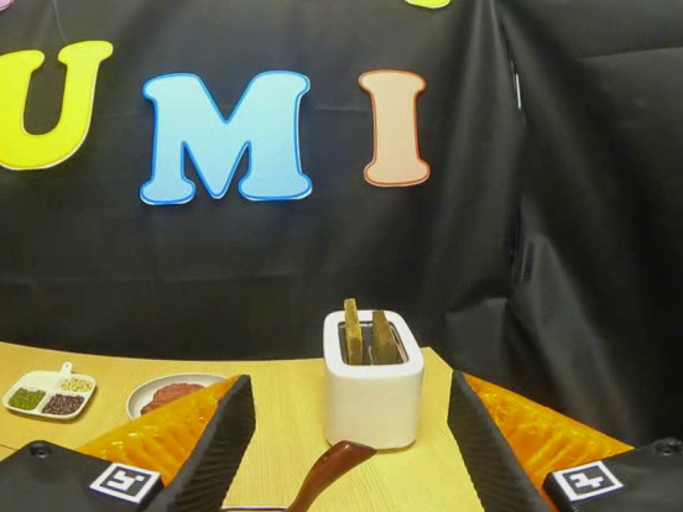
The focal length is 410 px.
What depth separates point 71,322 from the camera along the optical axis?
72.0 centimetres

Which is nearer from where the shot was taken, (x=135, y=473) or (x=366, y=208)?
(x=135, y=473)

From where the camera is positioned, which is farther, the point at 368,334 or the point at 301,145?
the point at 301,145

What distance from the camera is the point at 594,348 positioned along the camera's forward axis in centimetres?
68.7

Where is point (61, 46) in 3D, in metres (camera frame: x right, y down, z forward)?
(-0.641, -0.507, 0.596)

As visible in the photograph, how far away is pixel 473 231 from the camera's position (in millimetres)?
929

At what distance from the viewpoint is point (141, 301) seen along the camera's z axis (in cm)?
76.5

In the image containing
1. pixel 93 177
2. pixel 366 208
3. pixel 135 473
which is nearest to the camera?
pixel 135 473

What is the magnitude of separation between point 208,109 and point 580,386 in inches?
40.63

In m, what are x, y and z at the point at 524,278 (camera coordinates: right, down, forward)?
(0.428, 0.069, 0.864)

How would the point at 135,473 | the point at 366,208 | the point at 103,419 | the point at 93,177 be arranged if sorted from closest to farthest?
the point at 135,473 → the point at 103,419 → the point at 93,177 → the point at 366,208

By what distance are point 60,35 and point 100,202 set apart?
47.1cm

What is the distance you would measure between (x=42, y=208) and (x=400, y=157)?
817 millimetres

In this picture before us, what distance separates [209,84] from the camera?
72.9cm

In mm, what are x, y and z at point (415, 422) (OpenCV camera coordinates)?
(92, 244, 462)

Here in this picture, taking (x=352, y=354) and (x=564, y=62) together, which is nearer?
(x=352, y=354)

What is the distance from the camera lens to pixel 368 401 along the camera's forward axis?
433 mm

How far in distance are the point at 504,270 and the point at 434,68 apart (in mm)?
606

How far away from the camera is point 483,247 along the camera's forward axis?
929 mm

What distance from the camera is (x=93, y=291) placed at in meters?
0.727

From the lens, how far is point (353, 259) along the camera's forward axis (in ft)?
2.897

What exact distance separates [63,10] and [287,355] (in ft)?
3.557

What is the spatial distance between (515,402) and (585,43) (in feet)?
2.977
